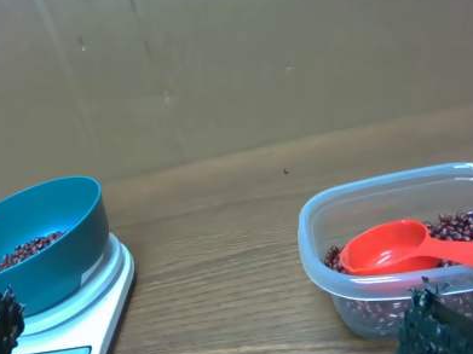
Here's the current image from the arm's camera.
### You're trying to reach the blue bowl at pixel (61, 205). Move left or right? Tell me briefly.
I'm going with left.

### In this picture, how far from the camera is the blue bowl? Tell me briefly.
Approximately 452 mm.

